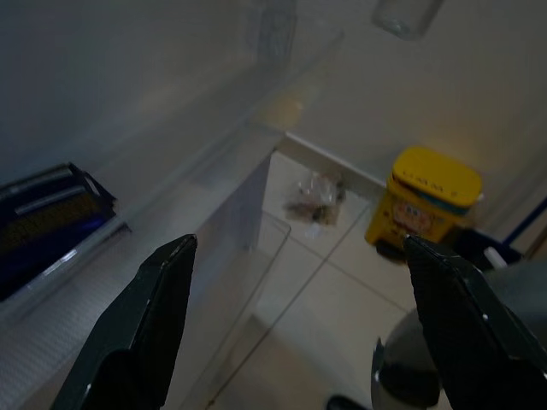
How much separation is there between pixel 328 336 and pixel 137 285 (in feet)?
2.945

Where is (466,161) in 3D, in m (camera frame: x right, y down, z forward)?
(0.553, -0.126, 0.977)

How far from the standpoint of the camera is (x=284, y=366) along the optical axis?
840 mm

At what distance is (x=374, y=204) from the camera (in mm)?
1256

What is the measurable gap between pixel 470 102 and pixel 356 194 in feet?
1.627

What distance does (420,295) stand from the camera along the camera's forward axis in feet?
0.332

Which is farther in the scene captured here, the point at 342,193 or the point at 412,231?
the point at 342,193

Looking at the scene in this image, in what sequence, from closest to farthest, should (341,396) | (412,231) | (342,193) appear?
(341,396)
(412,231)
(342,193)

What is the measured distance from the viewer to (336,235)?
3.736 ft

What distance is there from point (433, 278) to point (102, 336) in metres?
0.081

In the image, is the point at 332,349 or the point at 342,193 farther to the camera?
the point at 342,193

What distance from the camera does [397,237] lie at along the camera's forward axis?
1.050 meters

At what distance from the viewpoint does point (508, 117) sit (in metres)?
0.861

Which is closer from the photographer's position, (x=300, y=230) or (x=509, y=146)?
(x=509, y=146)

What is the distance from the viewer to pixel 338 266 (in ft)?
3.449

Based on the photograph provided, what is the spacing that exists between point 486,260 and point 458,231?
120mm

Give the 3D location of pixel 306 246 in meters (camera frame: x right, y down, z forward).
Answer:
(0.105, 0.129, 1.086)

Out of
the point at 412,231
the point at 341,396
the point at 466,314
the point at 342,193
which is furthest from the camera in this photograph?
the point at 342,193

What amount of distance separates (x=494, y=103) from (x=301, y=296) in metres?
0.713

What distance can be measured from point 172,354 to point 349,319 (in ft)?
3.020

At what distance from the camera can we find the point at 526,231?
0.943 meters

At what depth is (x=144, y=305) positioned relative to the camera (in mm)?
74

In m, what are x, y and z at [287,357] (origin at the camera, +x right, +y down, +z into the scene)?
(0.036, 0.380, 0.855)
